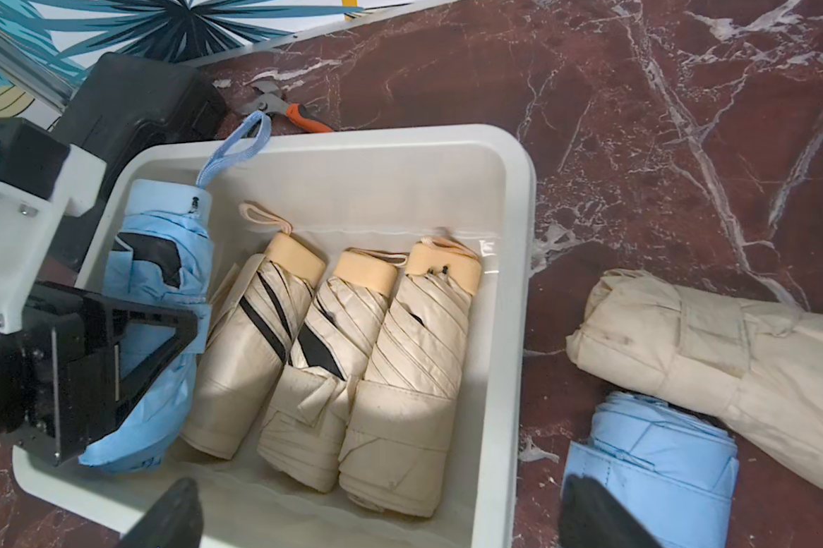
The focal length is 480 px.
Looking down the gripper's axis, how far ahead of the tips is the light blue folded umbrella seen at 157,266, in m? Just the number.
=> 0.190
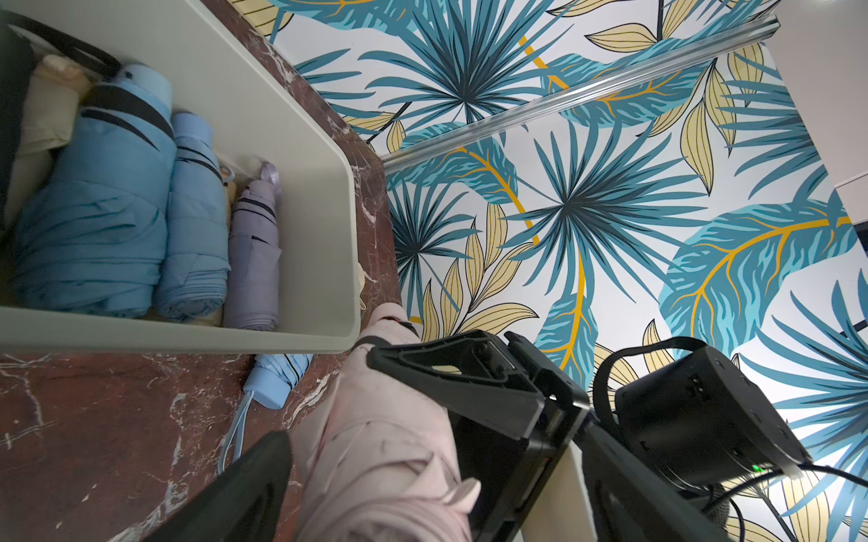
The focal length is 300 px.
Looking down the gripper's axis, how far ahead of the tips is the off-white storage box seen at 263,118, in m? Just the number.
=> 0.254
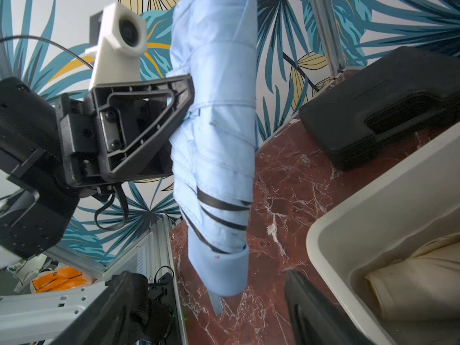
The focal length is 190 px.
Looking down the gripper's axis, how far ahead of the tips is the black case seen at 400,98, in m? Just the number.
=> 0.293
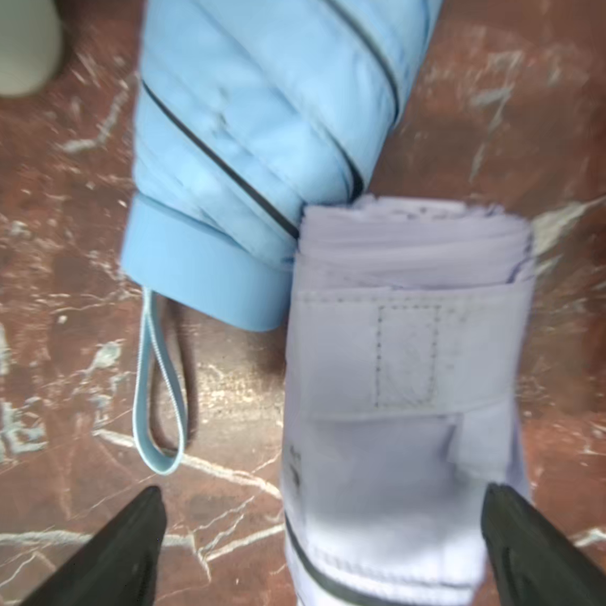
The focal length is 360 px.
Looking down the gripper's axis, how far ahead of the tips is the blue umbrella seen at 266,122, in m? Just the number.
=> 0.032
